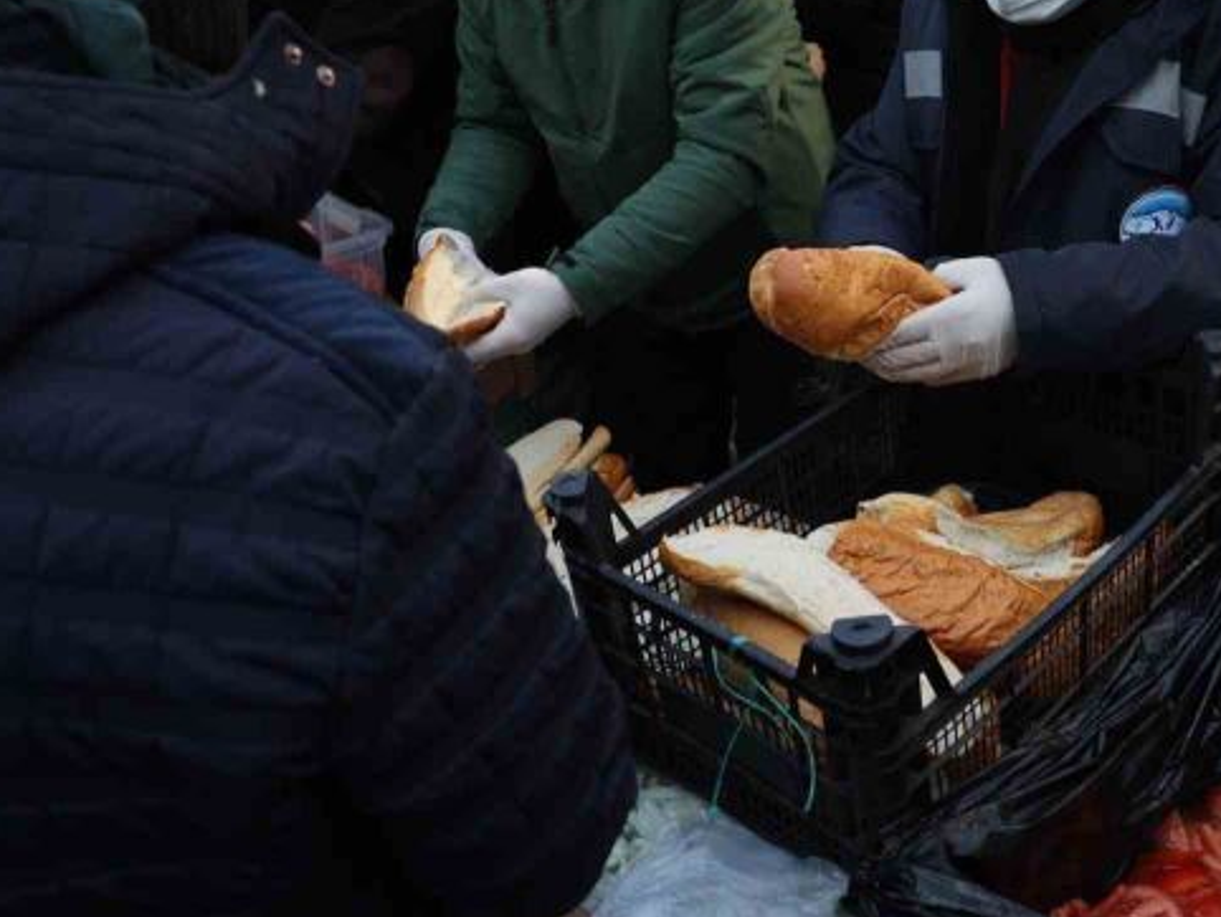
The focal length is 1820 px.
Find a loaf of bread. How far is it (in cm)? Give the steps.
Position in the image: (778, 578)
Opposite edges: (670, 538), (961, 672)
Size in pixels = √((961 - 670)² + (672 - 538)²) = 320 px
Actual size ≈ 22.9 cm
Depth = focal length · actual size / size in pixels = 1820 · 22.9 / 320 = 130.2 cm
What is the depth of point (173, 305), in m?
0.914
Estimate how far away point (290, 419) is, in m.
0.899
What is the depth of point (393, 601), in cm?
91.9
